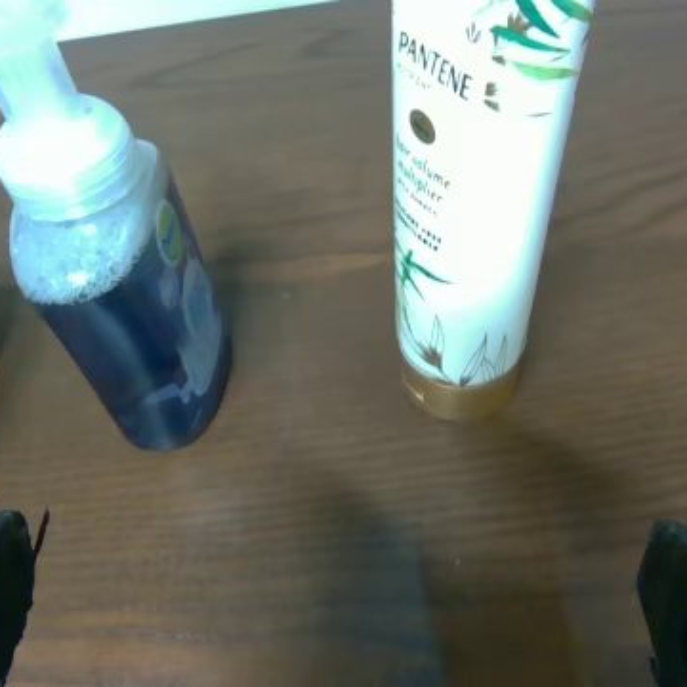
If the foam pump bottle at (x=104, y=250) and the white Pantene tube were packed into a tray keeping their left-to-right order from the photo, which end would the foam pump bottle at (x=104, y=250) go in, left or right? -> left
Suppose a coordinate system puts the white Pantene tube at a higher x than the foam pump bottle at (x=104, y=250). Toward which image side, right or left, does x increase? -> right
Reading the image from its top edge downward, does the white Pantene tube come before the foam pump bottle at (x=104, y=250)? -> yes
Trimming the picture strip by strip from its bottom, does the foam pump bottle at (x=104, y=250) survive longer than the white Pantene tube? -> no
